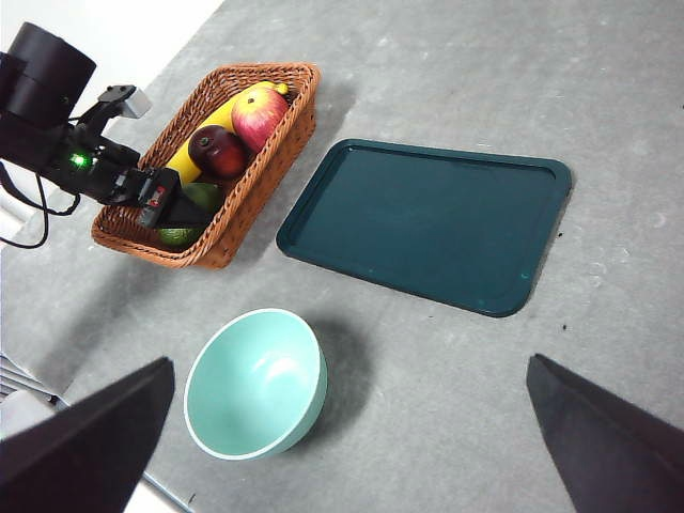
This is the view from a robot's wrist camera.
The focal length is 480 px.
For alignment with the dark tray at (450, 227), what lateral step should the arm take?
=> right: 9.3 cm
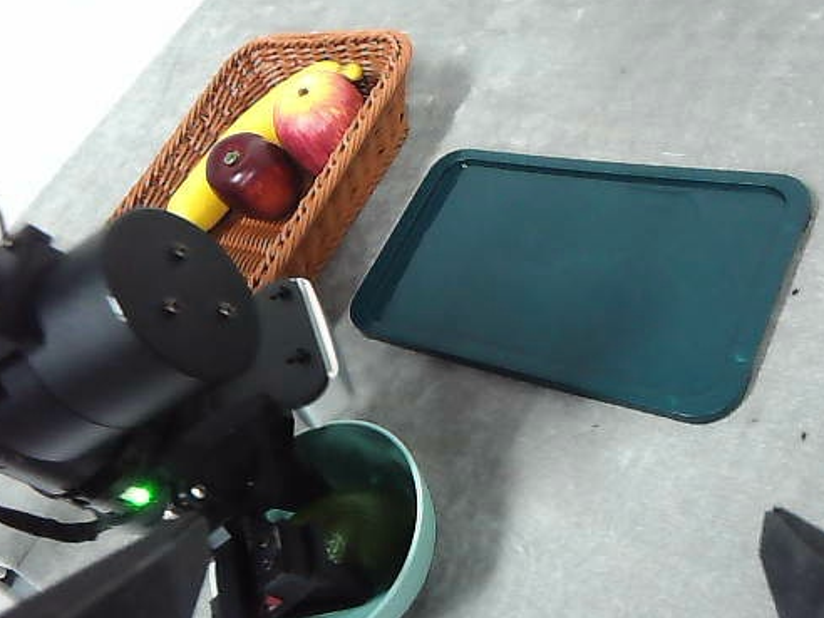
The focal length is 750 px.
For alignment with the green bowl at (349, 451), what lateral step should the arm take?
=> left: 7.1 cm
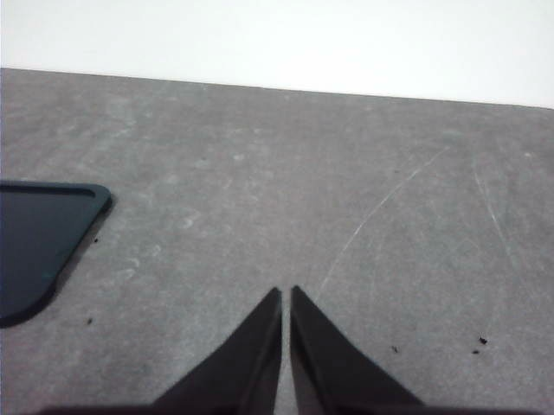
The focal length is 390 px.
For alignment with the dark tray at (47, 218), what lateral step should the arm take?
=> left: 20.1 cm
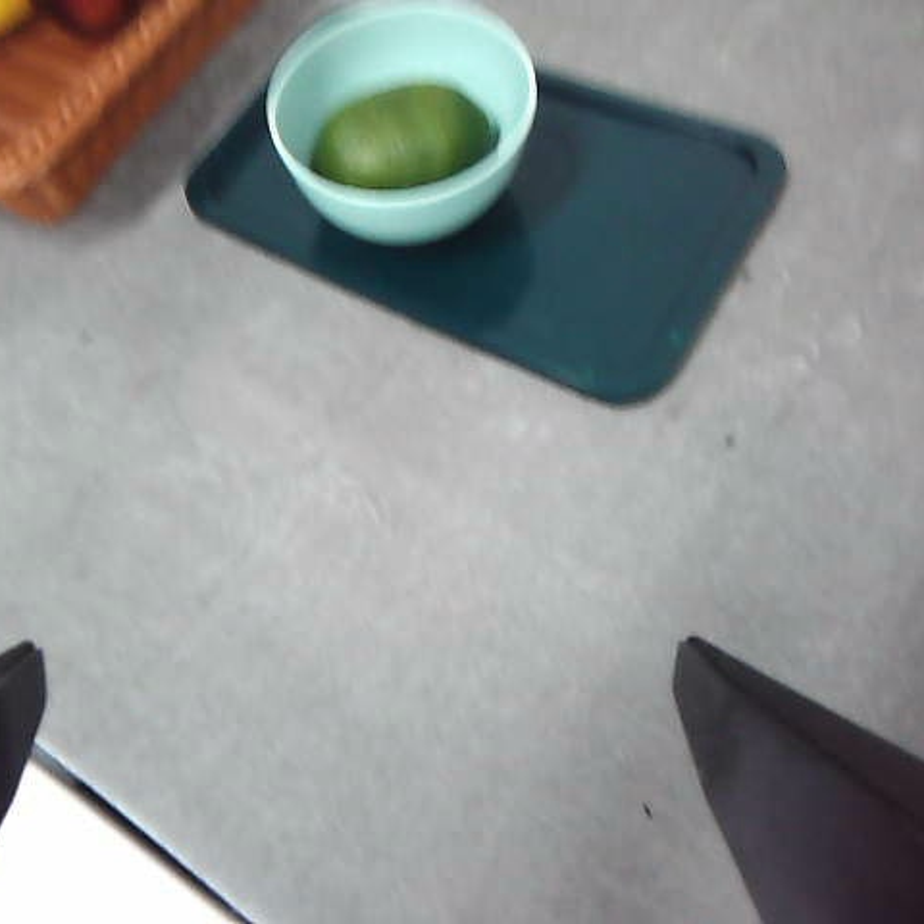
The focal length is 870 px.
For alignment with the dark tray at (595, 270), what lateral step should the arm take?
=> right: 10.9 cm
